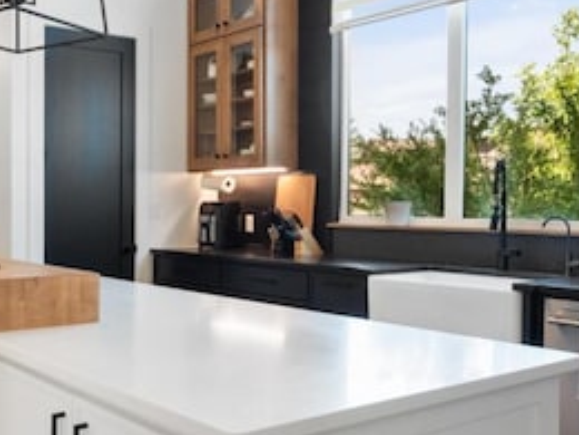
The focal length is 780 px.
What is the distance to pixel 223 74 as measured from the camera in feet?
17.1

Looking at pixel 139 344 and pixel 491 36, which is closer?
pixel 139 344

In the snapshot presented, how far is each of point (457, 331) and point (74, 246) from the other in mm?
2761

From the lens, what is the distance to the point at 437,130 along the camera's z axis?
4.48 metres

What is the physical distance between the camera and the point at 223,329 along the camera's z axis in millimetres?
2022

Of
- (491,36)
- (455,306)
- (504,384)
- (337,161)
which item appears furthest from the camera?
(337,161)

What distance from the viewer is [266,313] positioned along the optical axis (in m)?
2.32

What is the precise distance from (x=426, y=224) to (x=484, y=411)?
297cm

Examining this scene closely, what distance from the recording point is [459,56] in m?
4.33

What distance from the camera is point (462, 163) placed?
4348 millimetres

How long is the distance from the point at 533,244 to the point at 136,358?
2.80 metres

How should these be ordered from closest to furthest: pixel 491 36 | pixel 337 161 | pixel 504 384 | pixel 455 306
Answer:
pixel 504 384
pixel 455 306
pixel 491 36
pixel 337 161

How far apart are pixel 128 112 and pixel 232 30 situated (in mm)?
920

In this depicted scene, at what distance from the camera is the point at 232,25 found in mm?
5163

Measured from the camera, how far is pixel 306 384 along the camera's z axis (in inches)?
56.1

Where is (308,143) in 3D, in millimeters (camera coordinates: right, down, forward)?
(112, -482, 5114)

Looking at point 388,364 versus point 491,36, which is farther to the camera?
point 491,36

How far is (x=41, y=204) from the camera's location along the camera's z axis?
488 centimetres

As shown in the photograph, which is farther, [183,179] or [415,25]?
[183,179]

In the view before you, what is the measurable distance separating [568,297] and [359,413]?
7.09ft

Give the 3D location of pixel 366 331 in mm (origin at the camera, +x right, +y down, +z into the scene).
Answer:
(193, 293, 2037)

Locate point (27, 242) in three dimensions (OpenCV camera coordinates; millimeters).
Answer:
(-1677, 156, 4826)

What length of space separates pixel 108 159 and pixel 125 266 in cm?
75
